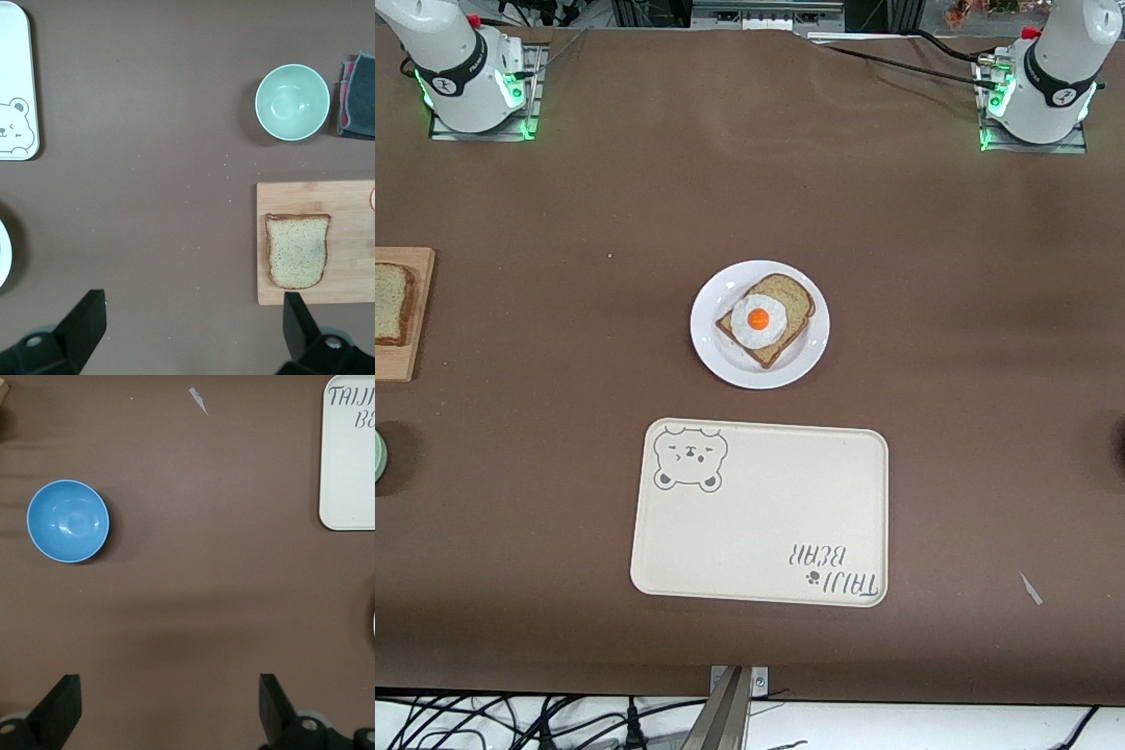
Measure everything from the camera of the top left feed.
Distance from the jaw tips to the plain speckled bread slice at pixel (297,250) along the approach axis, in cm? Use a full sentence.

Measured along the approach axis, the fingertips are short of the plain speckled bread slice at pixel (297,250) by 37.9 centimeters.

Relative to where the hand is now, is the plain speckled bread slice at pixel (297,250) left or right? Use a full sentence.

Aligning the TCP with the plain speckled bread slice at pixel (297,250) requires a shift to the right.

